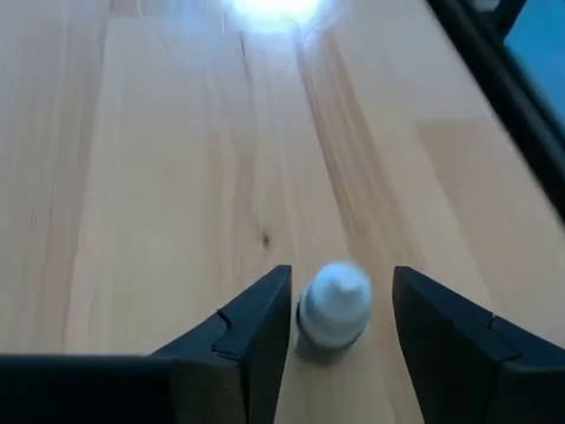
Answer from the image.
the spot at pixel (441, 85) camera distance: 0.193 m
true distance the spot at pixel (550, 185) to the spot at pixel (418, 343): 0.127 m
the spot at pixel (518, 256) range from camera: 0.141 m
